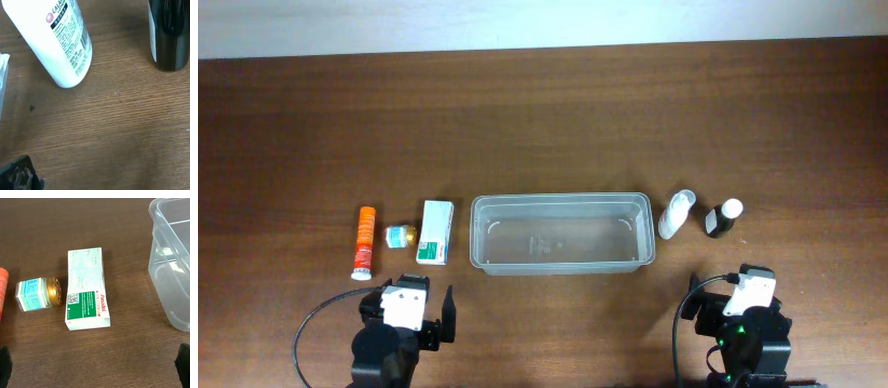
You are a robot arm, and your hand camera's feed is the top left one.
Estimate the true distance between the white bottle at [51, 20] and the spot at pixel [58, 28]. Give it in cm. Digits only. 0.9
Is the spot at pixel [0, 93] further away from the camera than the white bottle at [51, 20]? yep
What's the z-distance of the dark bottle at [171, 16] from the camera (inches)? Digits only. 6.3
